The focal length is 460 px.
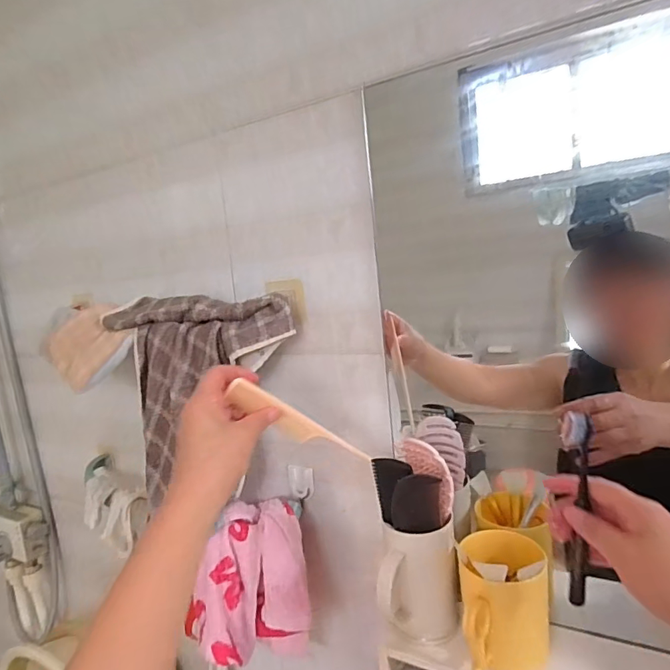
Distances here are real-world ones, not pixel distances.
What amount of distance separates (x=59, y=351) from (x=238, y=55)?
46.5cm

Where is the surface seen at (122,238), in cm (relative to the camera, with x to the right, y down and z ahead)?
(-33.4, -15.1, 71.7)

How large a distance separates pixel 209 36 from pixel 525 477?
70.5 cm

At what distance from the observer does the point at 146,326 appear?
622 millimetres

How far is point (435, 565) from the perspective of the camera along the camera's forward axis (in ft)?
1.63

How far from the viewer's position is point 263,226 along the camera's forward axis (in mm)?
608

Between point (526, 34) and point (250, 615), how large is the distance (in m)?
0.74

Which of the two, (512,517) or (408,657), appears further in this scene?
(512,517)

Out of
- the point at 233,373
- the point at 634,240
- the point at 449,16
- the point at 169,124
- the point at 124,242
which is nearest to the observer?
the point at 233,373

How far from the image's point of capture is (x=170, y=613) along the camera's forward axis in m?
0.28

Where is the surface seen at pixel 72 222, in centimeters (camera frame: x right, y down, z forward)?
(-43.9, -18.8, 76.3)

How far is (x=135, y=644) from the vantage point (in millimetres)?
255

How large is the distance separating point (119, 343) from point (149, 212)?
0.21 metres

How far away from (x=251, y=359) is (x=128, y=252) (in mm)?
305

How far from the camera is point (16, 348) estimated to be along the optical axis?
92.2 cm

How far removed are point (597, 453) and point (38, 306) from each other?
0.92 metres

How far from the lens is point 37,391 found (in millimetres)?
927

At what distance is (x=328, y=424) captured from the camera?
0.61 metres

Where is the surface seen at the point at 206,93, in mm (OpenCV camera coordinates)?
(-175, -328, 621)

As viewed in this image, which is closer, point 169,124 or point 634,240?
point 169,124

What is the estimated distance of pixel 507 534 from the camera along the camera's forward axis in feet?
1.69

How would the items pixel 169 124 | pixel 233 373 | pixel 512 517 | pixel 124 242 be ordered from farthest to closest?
pixel 124 242 > pixel 169 124 > pixel 512 517 > pixel 233 373
